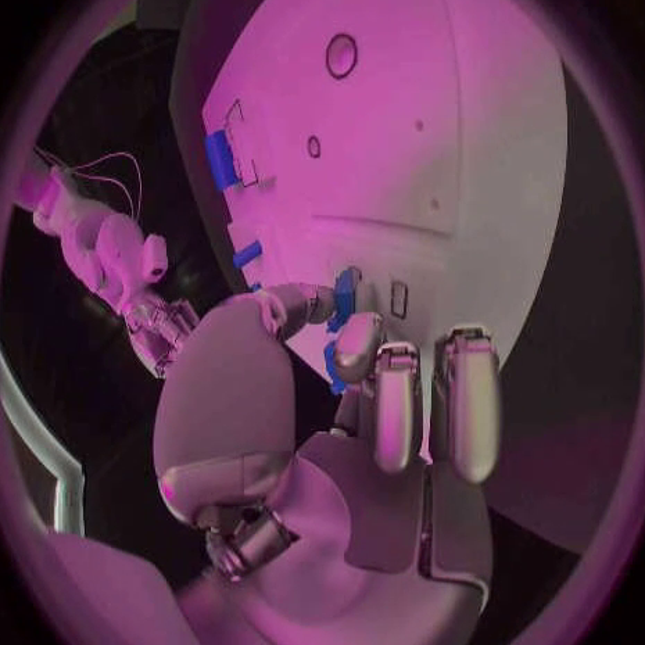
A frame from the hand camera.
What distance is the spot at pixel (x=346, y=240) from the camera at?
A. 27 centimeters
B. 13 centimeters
B.

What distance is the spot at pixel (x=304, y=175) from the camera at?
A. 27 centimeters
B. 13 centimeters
B.

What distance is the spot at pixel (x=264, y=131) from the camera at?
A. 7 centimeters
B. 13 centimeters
B.

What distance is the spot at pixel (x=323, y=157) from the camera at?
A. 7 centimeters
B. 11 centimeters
B.

